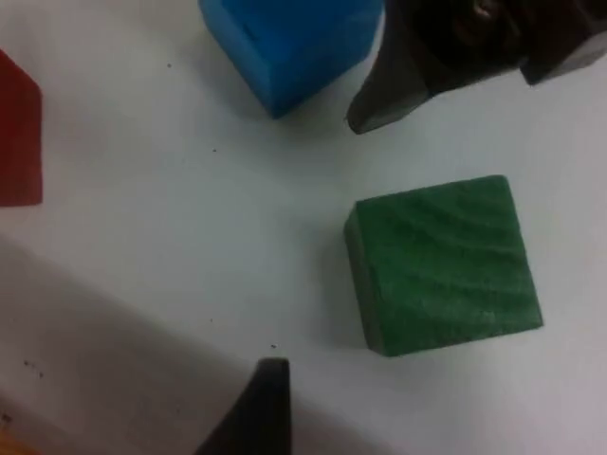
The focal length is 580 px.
Prompt: From this vantage point, how far off is the surface at (377, 168), in centimeters?
Response: about 23cm

Prompt: From this vantage point, how far off is the green cube located at (443, 266), in centimeters?
Response: about 18cm

Prompt: From this vantage point, how far off is the blue cube located at (285, 43), in centimeters?
Response: about 19cm

Prompt: From this vantage point, how far off is the surface at (287, 167), in centimeters?
Response: about 23cm

Prompt: From this vantage point, how far off is the surface at (314, 79), in centimeters?
Response: about 22cm

Prompt: From this vantage point, how far off is the table located at (191, 238), in centimeters?
Response: about 23cm

Prompt: Which sits further from the lens, the surface at (285, 387) or the red cube located at (19, 142)?
Response: the red cube located at (19, 142)

Prompt: Depth of the surface at (116, 425) from the viewer, in centimeters?
Response: about 22cm

